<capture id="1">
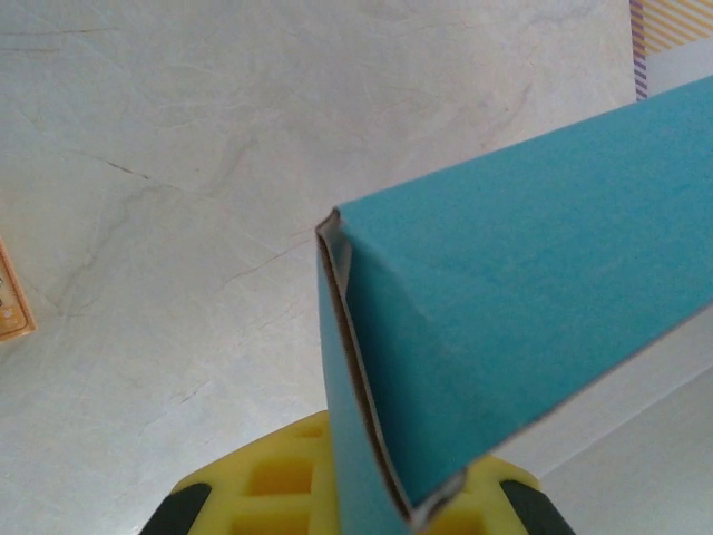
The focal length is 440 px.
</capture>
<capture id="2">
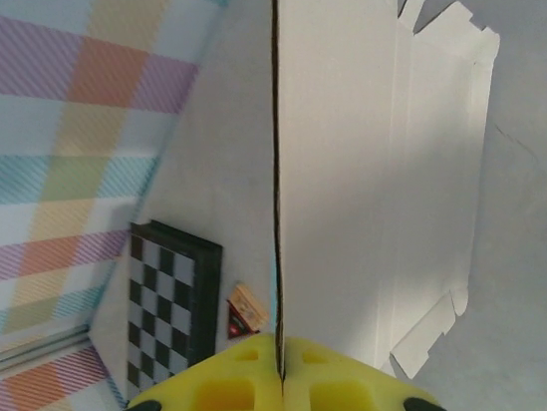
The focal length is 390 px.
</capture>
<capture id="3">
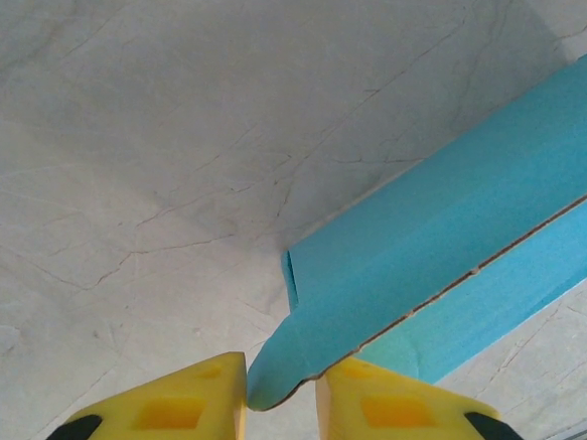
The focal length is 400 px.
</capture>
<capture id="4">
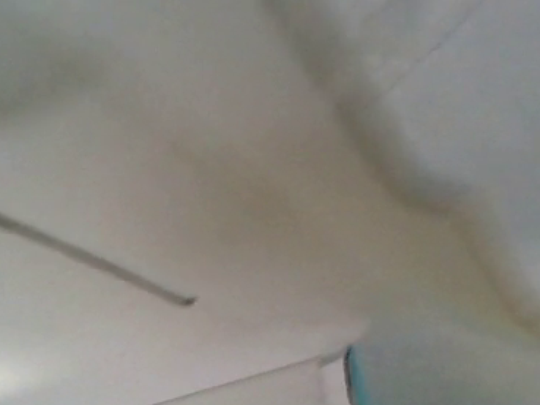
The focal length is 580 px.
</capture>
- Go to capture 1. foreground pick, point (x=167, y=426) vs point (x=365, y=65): point (x=167, y=426)
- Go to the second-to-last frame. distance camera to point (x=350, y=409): 6.6 centimeters
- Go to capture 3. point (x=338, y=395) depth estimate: 7.0 centimeters
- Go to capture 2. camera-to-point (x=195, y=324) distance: 57.1 centimeters
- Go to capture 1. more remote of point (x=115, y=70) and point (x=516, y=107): point (x=516, y=107)
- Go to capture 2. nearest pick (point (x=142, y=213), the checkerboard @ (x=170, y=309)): the checkerboard @ (x=170, y=309)
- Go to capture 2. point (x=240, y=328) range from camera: 55.8 centimeters
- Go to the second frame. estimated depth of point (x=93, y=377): 87.0 centimeters
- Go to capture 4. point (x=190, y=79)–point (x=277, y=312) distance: 7.3 centimeters
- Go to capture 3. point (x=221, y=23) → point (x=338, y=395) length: 20.1 centimeters
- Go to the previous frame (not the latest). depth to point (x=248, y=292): 23.3 centimeters
